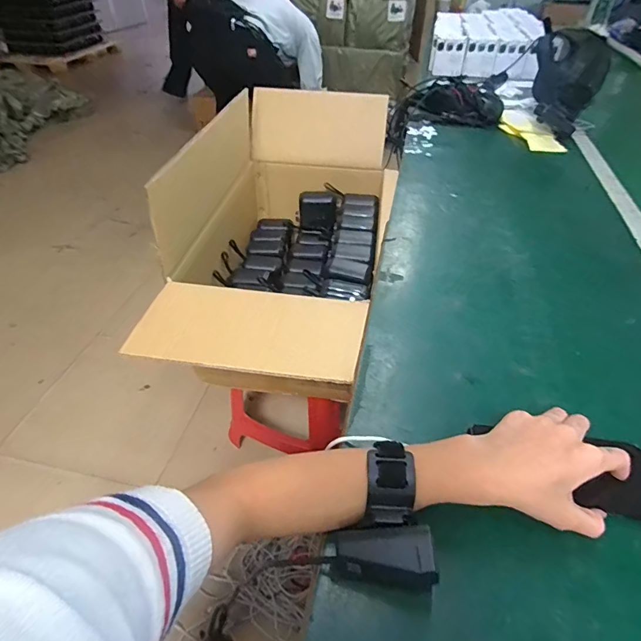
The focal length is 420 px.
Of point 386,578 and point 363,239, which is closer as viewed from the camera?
point 386,578

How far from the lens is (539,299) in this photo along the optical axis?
55.7 centimetres

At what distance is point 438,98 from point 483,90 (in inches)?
4.75

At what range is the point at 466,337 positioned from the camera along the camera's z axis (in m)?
0.50

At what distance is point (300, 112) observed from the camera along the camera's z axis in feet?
3.34

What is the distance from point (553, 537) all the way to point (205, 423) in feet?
3.97

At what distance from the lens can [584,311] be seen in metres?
0.55

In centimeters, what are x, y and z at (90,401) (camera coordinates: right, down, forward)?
(-76.3, 27.0, 139.5)

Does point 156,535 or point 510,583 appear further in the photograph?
point 510,583

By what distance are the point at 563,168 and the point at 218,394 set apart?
1.16 metres

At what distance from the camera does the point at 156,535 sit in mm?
231

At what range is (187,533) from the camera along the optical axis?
0.26 metres

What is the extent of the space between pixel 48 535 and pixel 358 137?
101.7cm

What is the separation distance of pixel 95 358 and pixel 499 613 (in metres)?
1.48

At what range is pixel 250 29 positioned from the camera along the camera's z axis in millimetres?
1836

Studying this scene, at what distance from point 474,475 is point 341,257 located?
0.61 meters

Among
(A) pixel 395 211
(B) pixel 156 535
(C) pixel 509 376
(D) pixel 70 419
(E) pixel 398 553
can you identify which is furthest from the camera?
(D) pixel 70 419

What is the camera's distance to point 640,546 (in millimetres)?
333

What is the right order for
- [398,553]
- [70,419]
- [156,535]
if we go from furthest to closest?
[70,419], [398,553], [156,535]

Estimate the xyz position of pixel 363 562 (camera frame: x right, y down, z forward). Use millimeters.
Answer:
(30, 171, 297)

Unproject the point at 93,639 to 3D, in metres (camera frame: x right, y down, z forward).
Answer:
(-0.082, 0.116, 0.153)

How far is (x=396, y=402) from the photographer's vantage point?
0.44 m

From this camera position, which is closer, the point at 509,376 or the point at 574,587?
the point at 574,587
